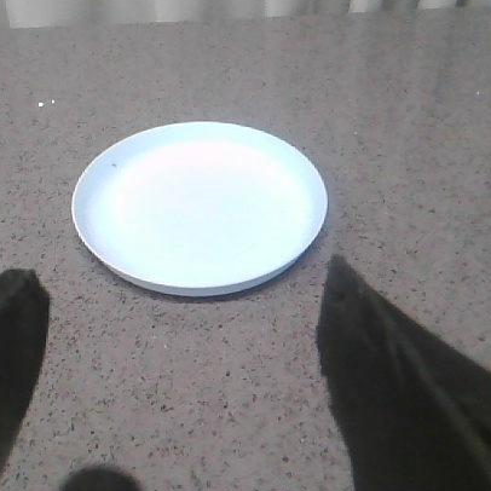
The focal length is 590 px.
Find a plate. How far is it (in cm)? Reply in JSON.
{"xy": [196, 209], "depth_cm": 44.6}
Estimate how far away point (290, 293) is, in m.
0.378
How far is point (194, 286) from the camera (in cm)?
36.9
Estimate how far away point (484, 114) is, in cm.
52.5
